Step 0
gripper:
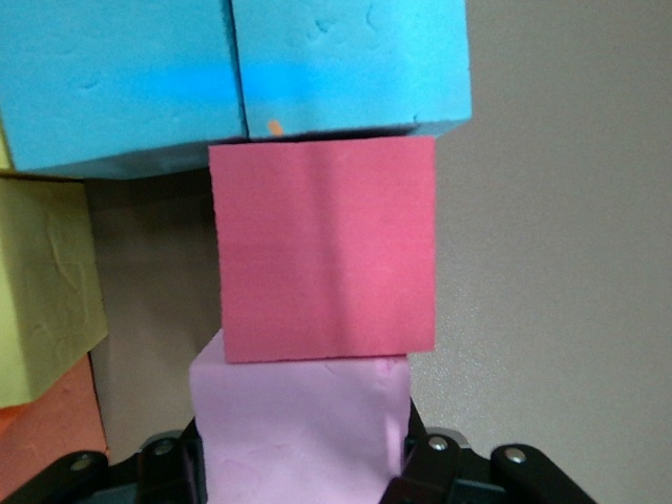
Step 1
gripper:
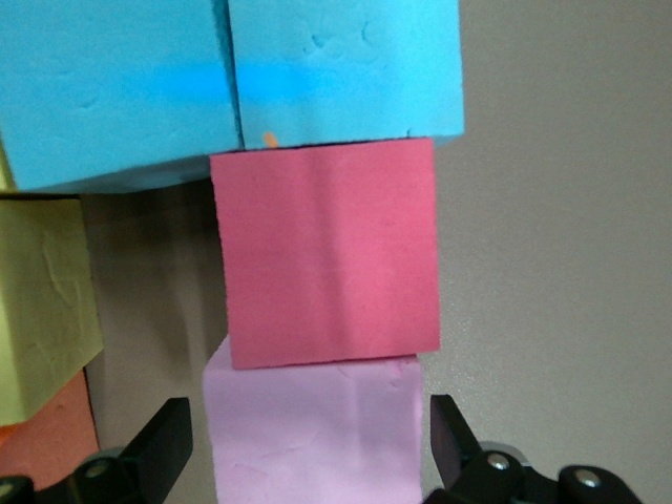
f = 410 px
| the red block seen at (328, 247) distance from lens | 11.0 cm |
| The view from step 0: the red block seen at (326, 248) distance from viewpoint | 11.0 cm |
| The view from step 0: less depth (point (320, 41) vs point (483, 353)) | Point (320, 41) |
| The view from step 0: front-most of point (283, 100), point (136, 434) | Point (283, 100) |
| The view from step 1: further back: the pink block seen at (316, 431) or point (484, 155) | Point (484, 155) |
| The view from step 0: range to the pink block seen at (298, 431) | 11.6 cm |
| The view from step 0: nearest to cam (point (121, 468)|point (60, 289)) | Point (121, 468) |
